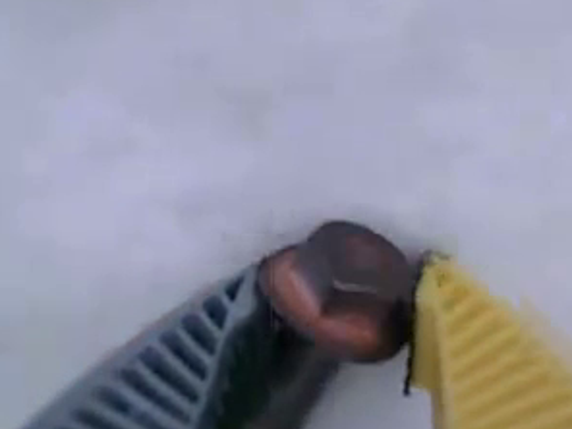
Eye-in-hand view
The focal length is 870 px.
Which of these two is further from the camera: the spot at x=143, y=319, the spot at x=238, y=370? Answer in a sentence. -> Seen from the camera, of the spot at x=143, y=319 and the spot at x=238, y=370 the further one is the spot at x=143, y=319.
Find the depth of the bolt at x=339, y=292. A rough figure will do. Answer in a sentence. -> From where the picture was taken, the bolt at x=339, y=292 is about 115 mm away.
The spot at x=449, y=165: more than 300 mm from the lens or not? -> no
